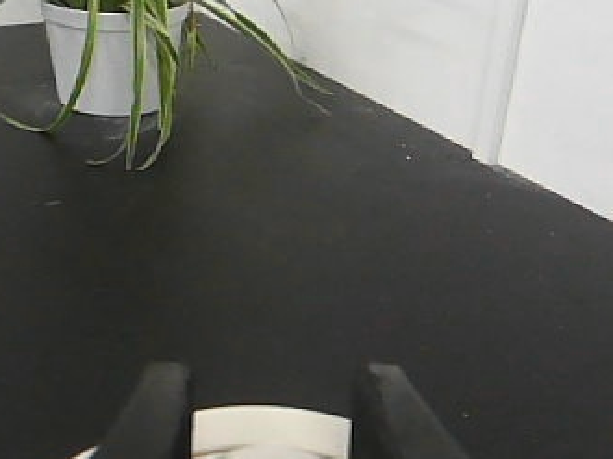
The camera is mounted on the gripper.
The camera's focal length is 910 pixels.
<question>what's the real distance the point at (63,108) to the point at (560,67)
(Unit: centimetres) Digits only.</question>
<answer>53.0</answer>
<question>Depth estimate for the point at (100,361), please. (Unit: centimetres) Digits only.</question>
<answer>64.2</answer>
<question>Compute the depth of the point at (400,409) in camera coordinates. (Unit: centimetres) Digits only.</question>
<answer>10.6</answer>
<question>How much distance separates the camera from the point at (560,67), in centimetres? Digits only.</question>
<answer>94.5</answer>
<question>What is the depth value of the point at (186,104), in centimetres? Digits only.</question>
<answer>113.7</answer>
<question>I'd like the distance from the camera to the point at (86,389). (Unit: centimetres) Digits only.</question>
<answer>61.3</answer>
